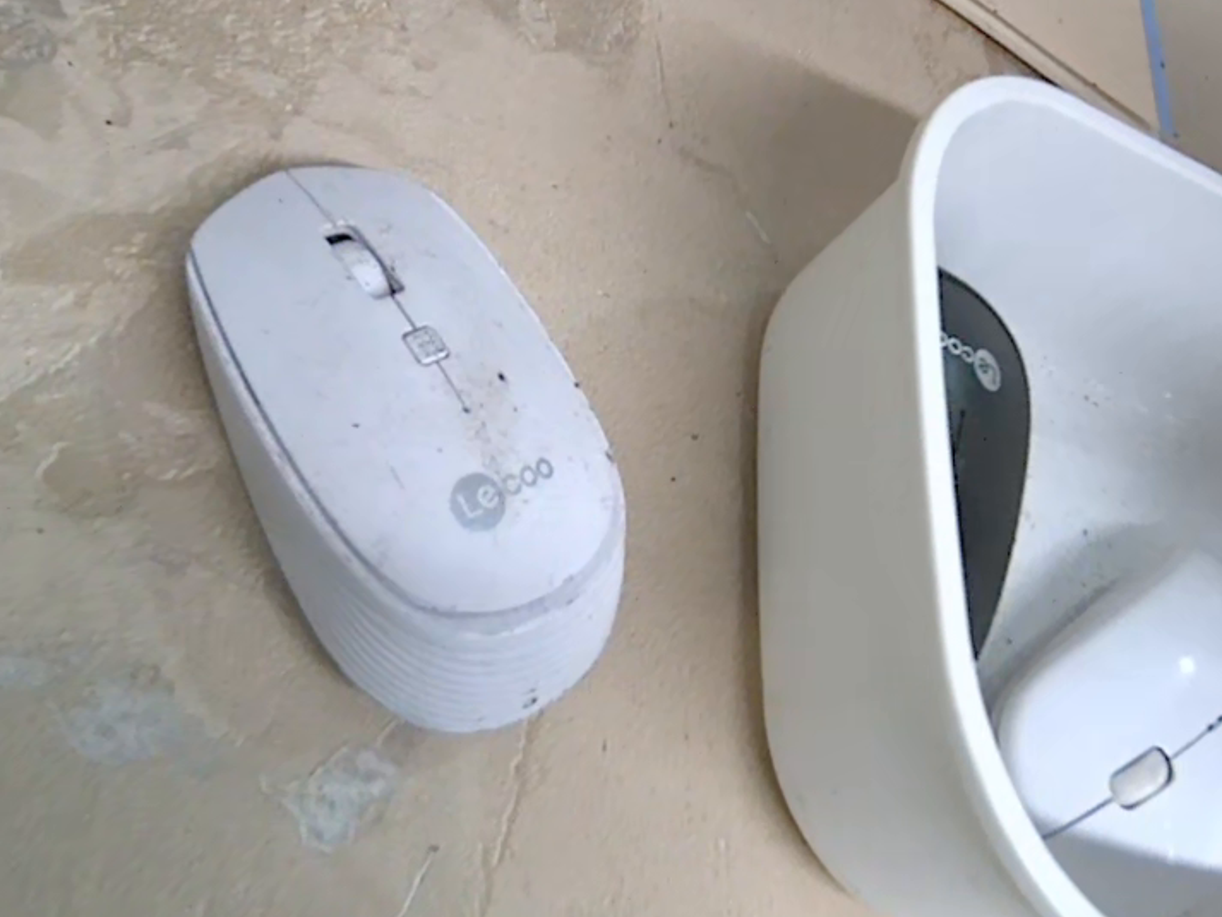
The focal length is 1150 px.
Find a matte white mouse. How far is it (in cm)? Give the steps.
Location: (429, 468)
Edges: (284, 170), (541, 706)
Size in the image = √((541 − 284)² + (706 − 170)²) = 594 px
Physical size ≈ 9.8 cm
Distance from the camera = focal length × physical size ÷ size in the image = 1150 × 9.8 ÷ 594 = 19.0 cm
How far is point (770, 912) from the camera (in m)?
0.220
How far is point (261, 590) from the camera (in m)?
0.192
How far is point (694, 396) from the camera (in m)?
0.252
